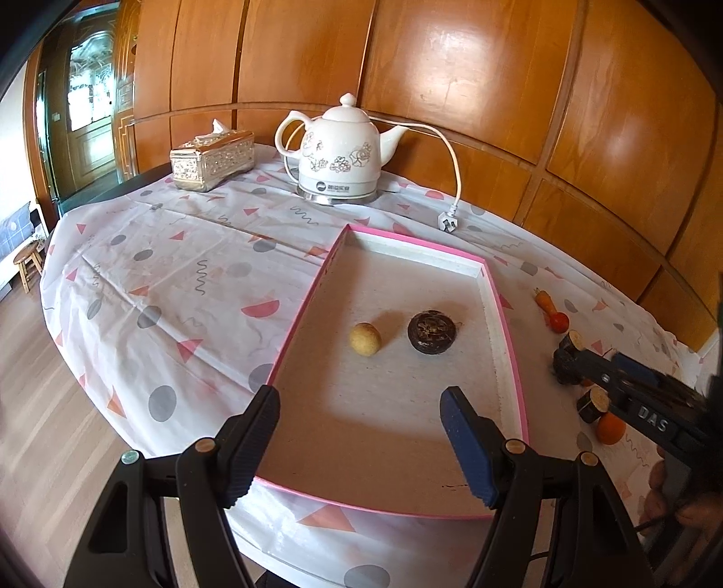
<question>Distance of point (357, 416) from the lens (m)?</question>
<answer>Looks like 0.191 m.</answer>
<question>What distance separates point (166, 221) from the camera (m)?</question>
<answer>The depth is 0.360 m.</answer>
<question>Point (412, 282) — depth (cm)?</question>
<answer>About 31.2 cm.</answer>
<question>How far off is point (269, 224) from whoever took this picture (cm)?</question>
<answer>Looks like 37.2 cm.</answer>
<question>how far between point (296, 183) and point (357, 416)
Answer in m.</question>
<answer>I'd say 0.470 m.</answer>
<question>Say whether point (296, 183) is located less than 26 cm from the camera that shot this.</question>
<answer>No</answer>
